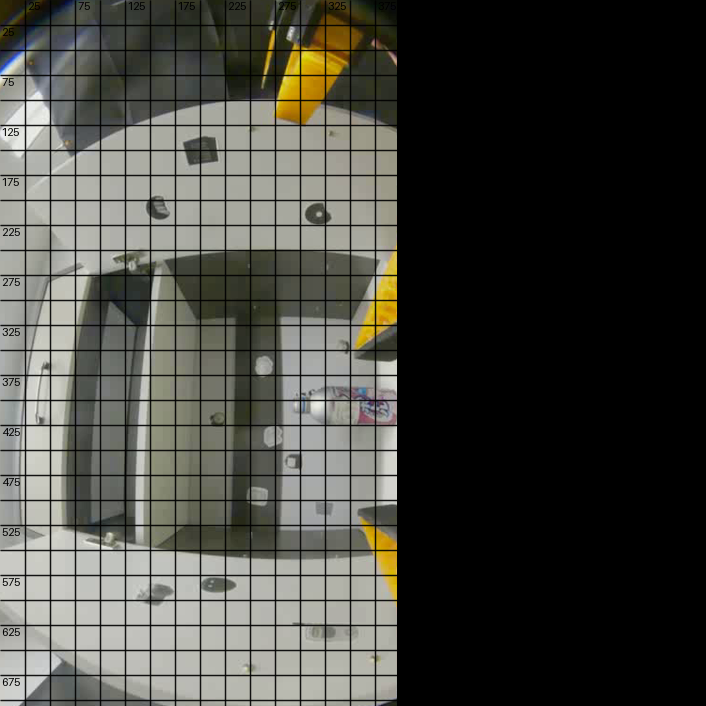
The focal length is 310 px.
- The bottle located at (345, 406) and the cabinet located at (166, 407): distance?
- Close to 33.5 cm.
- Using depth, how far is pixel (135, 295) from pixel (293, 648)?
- Roughly 64.8 cm.
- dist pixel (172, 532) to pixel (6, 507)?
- I get 78.5 cm.
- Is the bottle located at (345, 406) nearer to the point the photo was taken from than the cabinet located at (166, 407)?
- Yes.
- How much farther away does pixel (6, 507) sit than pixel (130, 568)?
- Pixel (6, 507) is farther by 46.9 cm.
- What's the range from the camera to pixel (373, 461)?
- It's roughly 45.3 cm from the lens.
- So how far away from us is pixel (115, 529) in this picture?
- Pixel (115, 529) sits about 44.8 cm away.
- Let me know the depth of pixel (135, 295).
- It's 63.4 cm away.
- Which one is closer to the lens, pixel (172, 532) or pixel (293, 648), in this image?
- pixel (293, 648)
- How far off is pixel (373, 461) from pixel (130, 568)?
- Around 51.3 cm.
